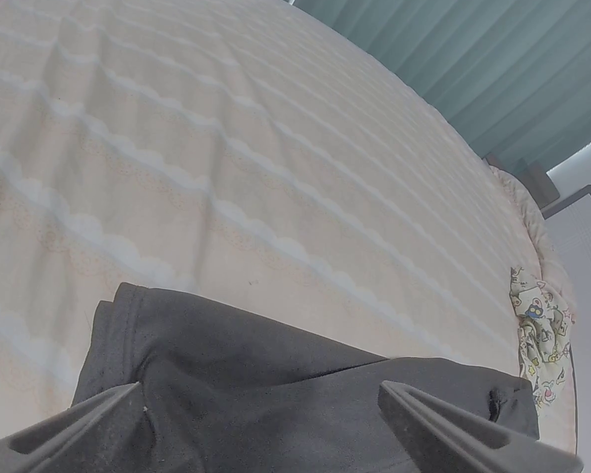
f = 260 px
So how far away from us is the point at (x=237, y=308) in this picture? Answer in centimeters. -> 15 centimeters.
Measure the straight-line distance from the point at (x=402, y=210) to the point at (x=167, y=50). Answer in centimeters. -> 38 centimeters.
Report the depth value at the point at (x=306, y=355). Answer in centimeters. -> 16 centimeters.
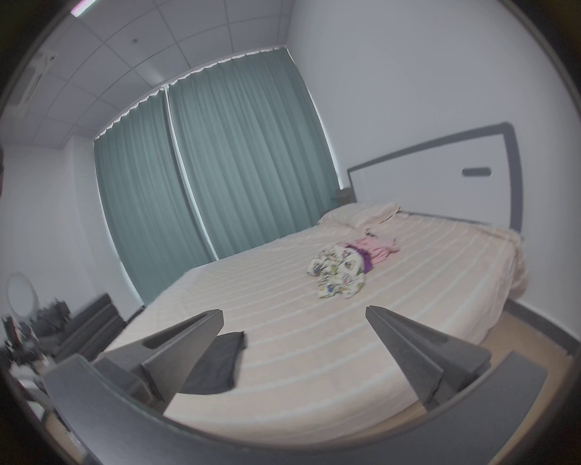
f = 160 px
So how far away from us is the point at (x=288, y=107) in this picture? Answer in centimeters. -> 164 centimeters.
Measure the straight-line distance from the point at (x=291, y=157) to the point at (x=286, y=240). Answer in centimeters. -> 103 centimeters.
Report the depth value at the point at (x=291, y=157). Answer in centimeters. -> 178 centimeters.
